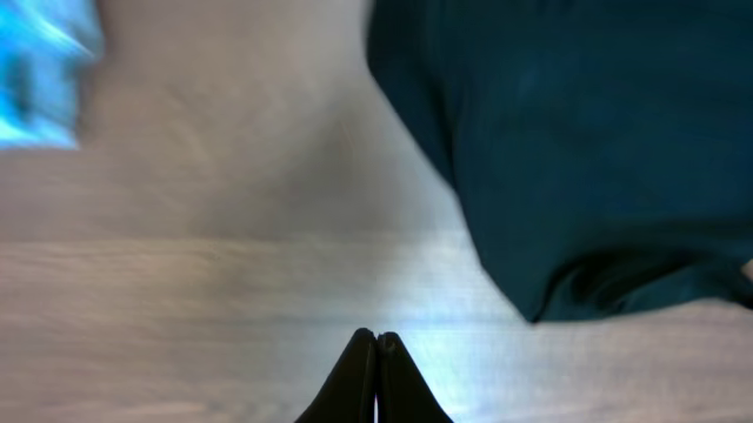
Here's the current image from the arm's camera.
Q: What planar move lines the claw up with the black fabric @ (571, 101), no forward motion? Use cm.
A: right by 13; up by 2
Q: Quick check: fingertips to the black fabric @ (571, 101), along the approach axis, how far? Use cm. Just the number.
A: 20
